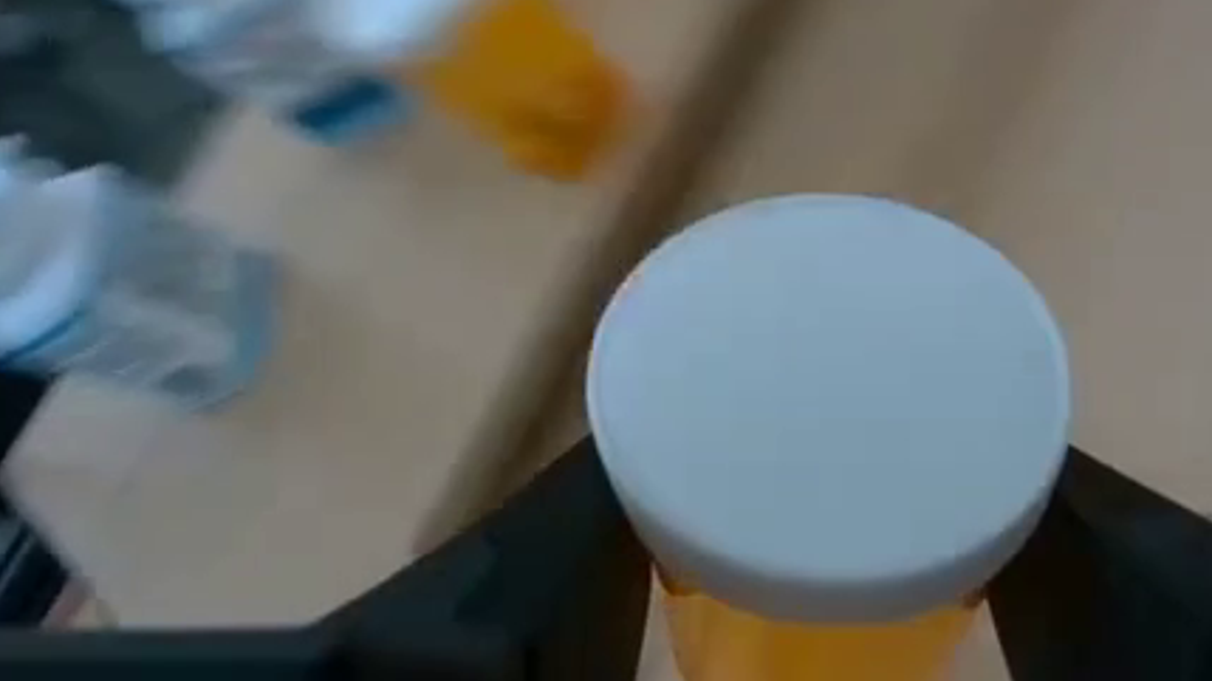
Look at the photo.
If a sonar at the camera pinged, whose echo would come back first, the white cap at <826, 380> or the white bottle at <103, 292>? the white cap
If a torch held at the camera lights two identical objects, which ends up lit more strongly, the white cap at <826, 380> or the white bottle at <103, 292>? the white cap
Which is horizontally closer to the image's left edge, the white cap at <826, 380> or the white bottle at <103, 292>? the white bottle
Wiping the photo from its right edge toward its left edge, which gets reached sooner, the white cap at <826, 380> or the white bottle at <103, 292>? the white cap
